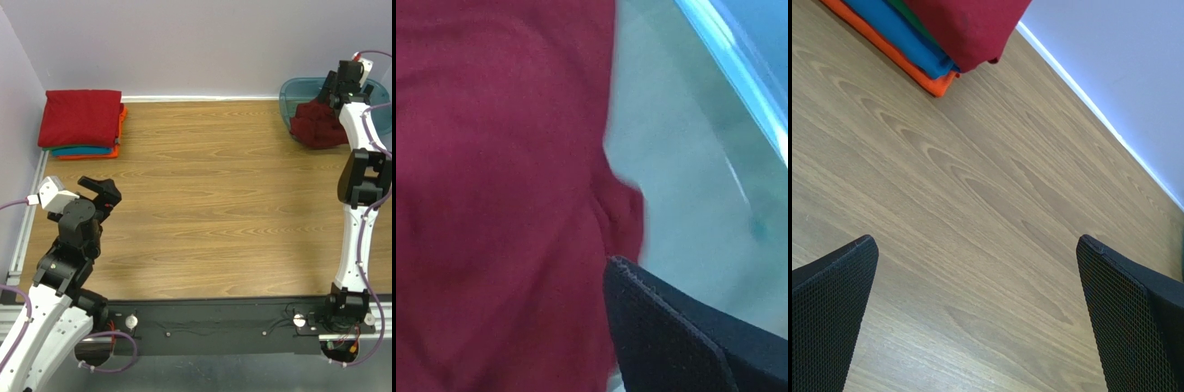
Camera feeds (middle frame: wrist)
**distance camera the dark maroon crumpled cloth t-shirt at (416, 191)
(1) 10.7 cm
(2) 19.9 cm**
2

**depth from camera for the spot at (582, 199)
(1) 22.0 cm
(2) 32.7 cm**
1

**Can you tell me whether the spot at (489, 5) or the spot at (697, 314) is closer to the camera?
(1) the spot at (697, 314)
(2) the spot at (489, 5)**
1

